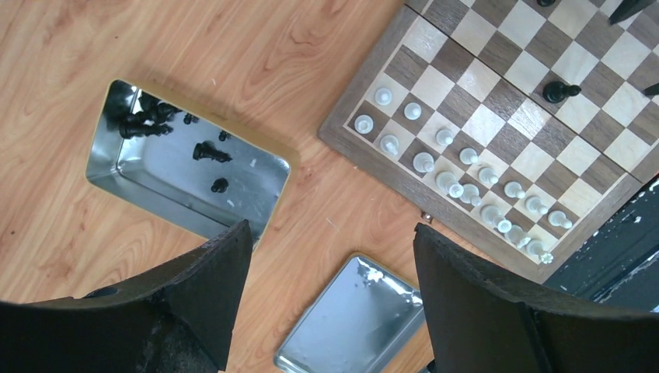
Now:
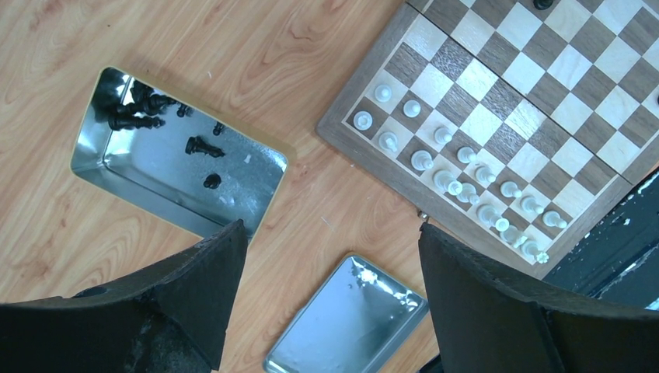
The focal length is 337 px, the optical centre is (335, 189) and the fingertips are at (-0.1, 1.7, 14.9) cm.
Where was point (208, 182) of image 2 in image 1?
[215, 186]
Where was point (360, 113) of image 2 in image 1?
[360, 117]
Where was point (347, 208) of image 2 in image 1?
[352, 210]
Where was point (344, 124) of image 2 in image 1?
[346, 128]
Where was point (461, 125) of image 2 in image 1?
[463, 126]
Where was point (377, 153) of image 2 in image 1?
[379, 156]
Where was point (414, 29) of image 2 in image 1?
[413, 31]
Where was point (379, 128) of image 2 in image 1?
[380, 131]
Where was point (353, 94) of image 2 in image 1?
[354, 98]
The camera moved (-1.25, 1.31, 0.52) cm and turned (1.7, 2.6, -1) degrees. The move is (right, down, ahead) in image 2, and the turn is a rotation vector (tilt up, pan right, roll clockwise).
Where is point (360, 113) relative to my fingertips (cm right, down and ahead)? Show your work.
Same point in image 1: (360, 117)
Lens distortion: small
With the camera's turn undone = (360, 117) rotated by (-1.7, -2.6, 1) degrees = (346, 128)
Shift in y = 128 - 113 = 15 px
Pixels from centre = 128 - 189 = -61 px
Depth = (focal length * move down - pixels from centre * move ahead) / shift = (337 * 1.31 - (-61) * 0.52) / 15 = (441.47 - (-31.72)) / 15 = 473.19 / 15 = 31.5 cm
Right of the camera = (x - centre x) * depth / focal length = (360 - 335) * 31.5 / 337 = 2.3 cm
Down from the camera = (y - centre y) * depth / focal length = (113 - 189) * 31.5 / 337 = -7.1 cm
Offset = (right, down, depth) - fingertips = (2.3, -7.1, 31.5) - (-0.1, 1.7, 14.9) = (2.4, -8.8, 16.6) cm
Between the fingers? no
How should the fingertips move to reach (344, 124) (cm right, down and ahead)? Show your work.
Same point in image 1: (346, 128)
Lens distortion: small
With the camera's turn undone = (346, 128) rotated by (-1.7, -2.6, 1) degrees = (332, 138)
Shift in y = 138 - 124 = 14 px
Pixels from centre = 138 - 189 = -51 px
Depth = (focal length * move down - pixels from centre * move ahead) / shift = (337 * 1.31 - (-51) * 0.52) / 14 = (441.47 - (-26.52)) / 14 = 467.99 / 14 = 33.4 cm
Right of the camera = (x - centre x) * depth / focal length = (344 - 335) * 33.4 / 337 = 0.9 cm
Down from the camera = (y - centre y) * depth / focal length = (124 - 189) * 33.4 / 337 = -6.4 cm
Offset = (right, down, depth) - fingertips = (0.9, -6.4, 33.4) - (-0.1, 1.7, 14.9) = (1.0, -8.1, 18.5) cm
Between the fingers? no
